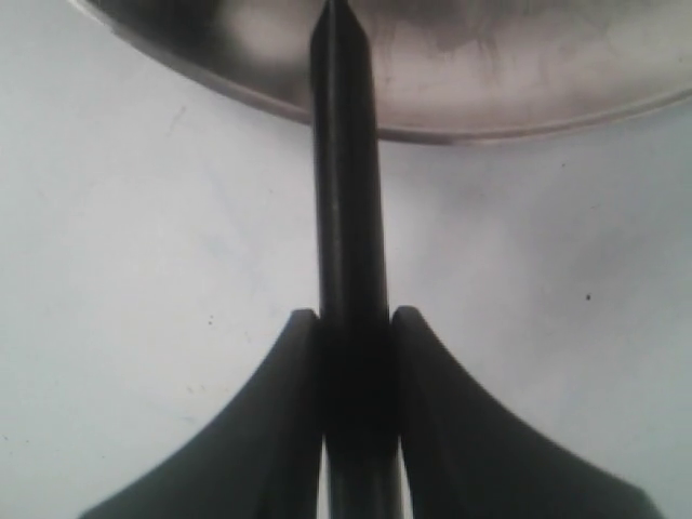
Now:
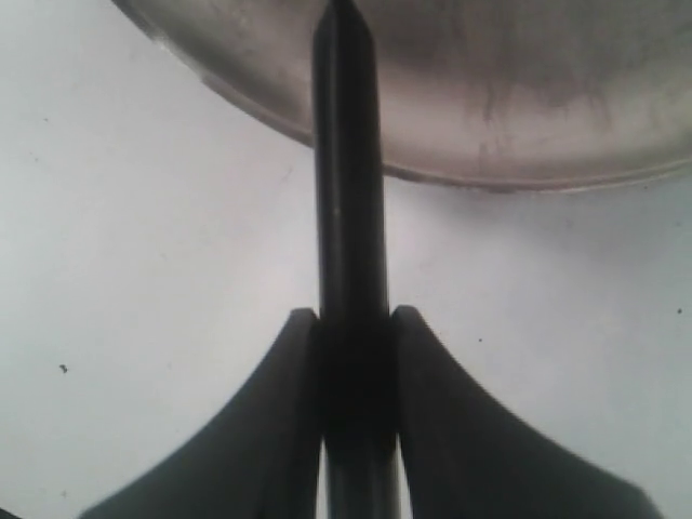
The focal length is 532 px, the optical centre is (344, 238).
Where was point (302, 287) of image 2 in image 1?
[202, 236]
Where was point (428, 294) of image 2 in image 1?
hidden
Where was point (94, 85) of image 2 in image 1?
out of view
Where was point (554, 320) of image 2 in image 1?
[460, 290]
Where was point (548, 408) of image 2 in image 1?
hidden
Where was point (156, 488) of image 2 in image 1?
on the gripper
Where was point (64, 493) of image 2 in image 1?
out of view
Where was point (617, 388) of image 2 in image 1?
[518, 364]
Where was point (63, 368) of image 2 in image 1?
out of view
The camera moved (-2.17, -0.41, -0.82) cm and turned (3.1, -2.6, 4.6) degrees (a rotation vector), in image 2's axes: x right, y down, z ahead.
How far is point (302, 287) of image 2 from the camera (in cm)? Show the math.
In image 1: (202, 236)
Lens distortion: small
Without the rotation = (202, 236) rotated by (-3.1, 2.6, -4.6) degrees = (229, 275)
Parallax in x = 229 - 302 = -73 px
Pixels from centre = 229 - 344 = -115 px
Depth = (focal length * move right - pixels from centre * move ahead) / parallax = (532 * (-2.17) - (-115) * (-0.82)) / (-73) = (-1154.44 - 94.3) / (-73) = -1248.74 / (-73) = 17.1 cm
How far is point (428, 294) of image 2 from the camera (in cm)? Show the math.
In image 1: hidden, so can't triangulate
Depth by eye: about 17.1 cm
